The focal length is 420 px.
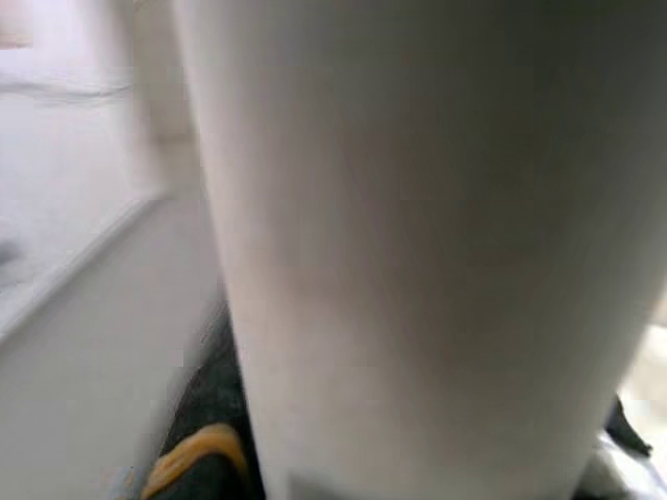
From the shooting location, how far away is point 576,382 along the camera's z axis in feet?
0.17

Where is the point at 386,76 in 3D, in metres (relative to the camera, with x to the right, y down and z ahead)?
(0.004, -0.014, 0.036)

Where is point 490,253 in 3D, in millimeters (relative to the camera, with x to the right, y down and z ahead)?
(15, 1, 41)

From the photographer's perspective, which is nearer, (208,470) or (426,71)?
(426,71)

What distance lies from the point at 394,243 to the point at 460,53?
0.059ft

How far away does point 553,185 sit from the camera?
38 millimetres

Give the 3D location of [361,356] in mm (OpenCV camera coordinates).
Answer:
(3, 13, 49)

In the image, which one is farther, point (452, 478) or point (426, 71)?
point (452, 478)

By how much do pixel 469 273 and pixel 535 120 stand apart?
0.01m

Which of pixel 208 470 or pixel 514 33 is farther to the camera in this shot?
pixel 208 470

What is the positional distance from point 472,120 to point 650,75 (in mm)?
15

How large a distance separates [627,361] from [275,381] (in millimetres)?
48

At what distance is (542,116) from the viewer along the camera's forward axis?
1.41 inches

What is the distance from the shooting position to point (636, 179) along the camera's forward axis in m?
0.04

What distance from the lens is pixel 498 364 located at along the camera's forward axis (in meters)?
0.05

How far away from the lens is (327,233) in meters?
0.04

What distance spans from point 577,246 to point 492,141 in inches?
0.56

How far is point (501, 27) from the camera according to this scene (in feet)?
0.11

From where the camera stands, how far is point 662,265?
0.05 m

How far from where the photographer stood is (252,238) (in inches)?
1.93
